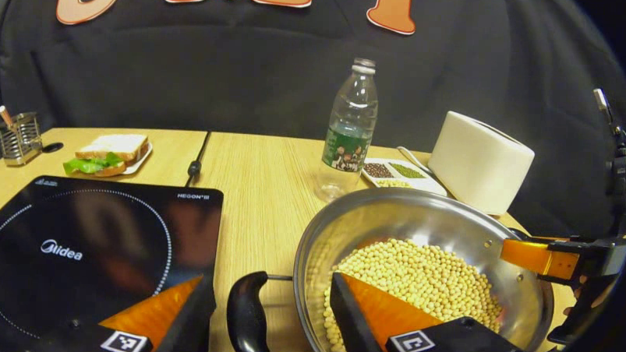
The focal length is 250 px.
Q: How far away does point column 304, row 351 sit from the point where this was shot? [cm] Roughly is fine.
A: 15 cm
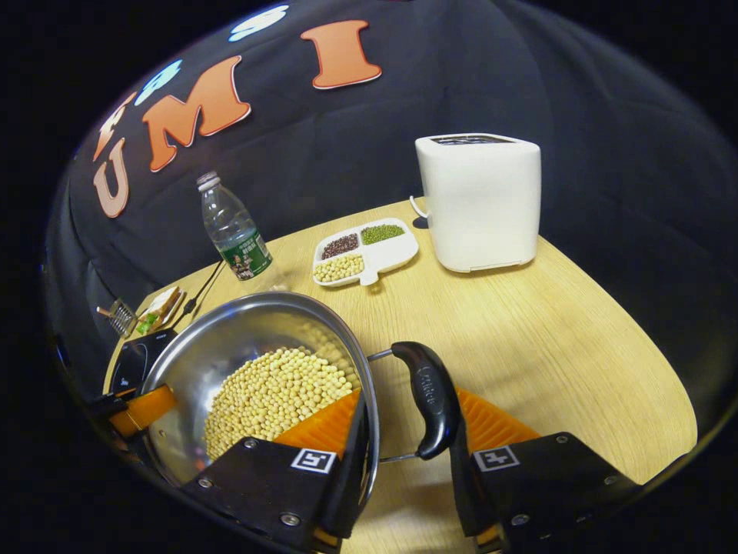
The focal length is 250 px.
Q: How far away does point column 546, row 198 sit from the point where this was shot? [cm] Roughly is fine.
A: 52 cm
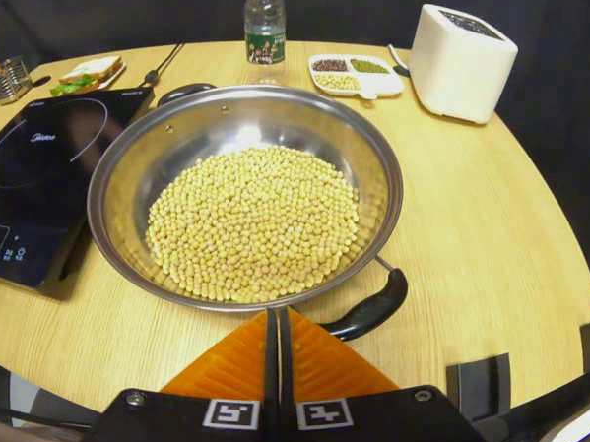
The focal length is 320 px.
Q: How far away does point column 286, row 213 sit from the point where this was shot? [cm] Roughly is fine.
A: 28 cm
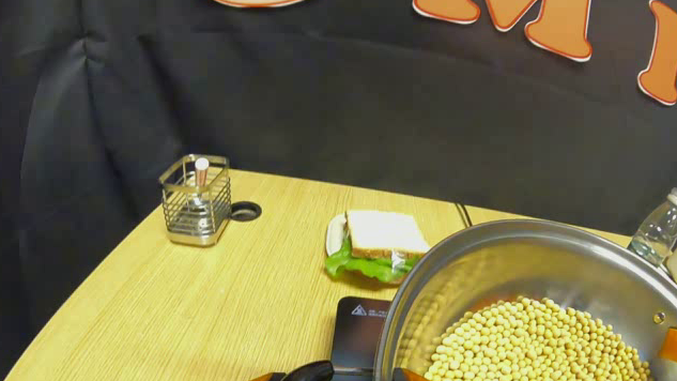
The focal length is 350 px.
Q: How far away does point column 56, row 106 sit from the point where this was shot? [cm] Roughly is fine.
A: 46 cm
